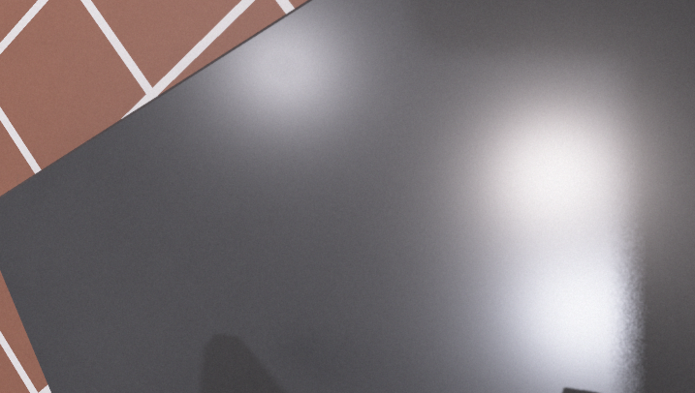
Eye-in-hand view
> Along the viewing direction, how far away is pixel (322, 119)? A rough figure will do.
Approximately 13 cm.
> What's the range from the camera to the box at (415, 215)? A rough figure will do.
Approximately 12 cm.
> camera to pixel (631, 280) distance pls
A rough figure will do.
Approximately 11 cm.
